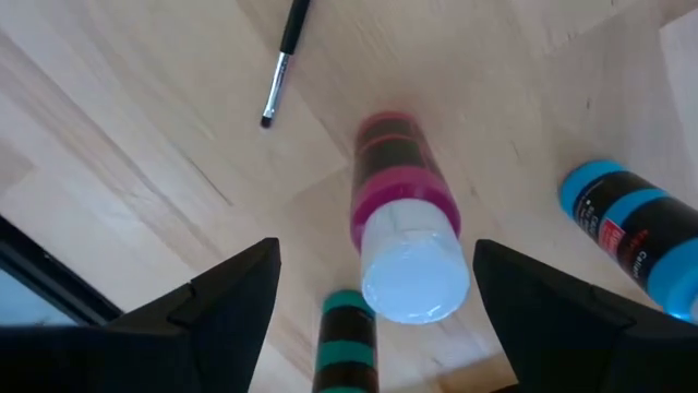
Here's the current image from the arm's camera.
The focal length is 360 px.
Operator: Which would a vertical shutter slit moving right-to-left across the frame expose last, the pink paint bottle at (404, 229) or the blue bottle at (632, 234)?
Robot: The pink paint bottle.
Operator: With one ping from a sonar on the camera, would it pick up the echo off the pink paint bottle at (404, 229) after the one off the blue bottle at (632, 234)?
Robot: No.
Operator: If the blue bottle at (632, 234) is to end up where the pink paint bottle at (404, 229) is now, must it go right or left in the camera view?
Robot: Left.
